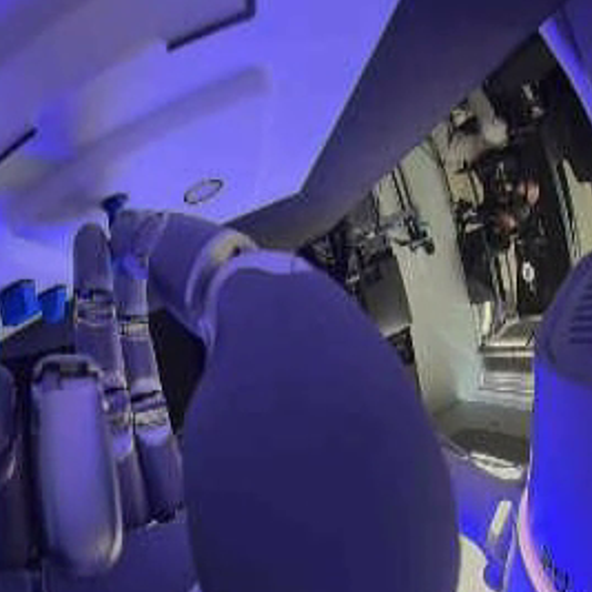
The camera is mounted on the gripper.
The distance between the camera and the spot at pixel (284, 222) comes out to 38.8 centimeters.
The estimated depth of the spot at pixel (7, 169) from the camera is 6.3 centimeters.
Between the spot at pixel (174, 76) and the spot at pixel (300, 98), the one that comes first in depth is the spot at pixel (174, 76).
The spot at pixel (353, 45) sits 11.1 centimeters from the camera.
